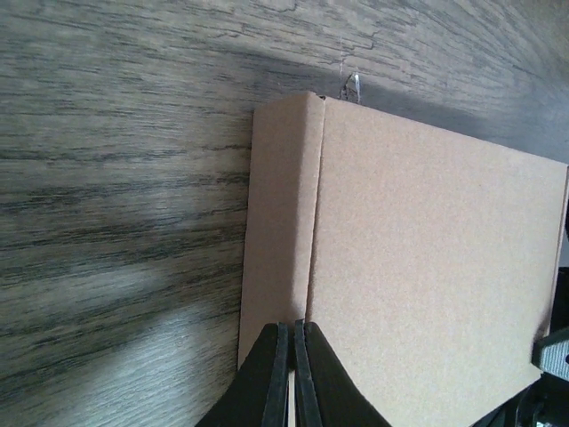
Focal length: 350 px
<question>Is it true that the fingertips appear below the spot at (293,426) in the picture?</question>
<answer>no</answer>
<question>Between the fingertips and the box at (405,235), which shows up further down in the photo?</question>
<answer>the fingertips</answer>
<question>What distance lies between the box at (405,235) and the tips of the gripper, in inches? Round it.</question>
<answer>2</answer>
